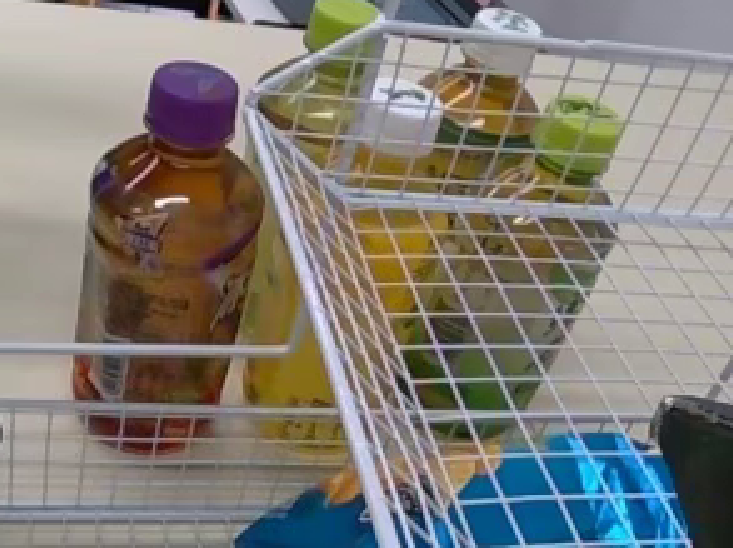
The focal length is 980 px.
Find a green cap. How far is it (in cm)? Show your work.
Location: (591, 131)
Edge pixels: (540, 118), (612, 154)
Span in pixels = sqrt((612 - 540)^2 + (154 - 118)^2) = 80 px
Actual span ≈ 2.8 cm
Depth = focal length * actual span / span in pixels = 980 * 2.8 / 80 = 34.3 cm
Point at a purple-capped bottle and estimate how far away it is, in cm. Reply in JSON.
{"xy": [173, 201], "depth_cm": 32.3}
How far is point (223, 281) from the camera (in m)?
0.339
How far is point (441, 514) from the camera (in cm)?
18.4
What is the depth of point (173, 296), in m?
0.336
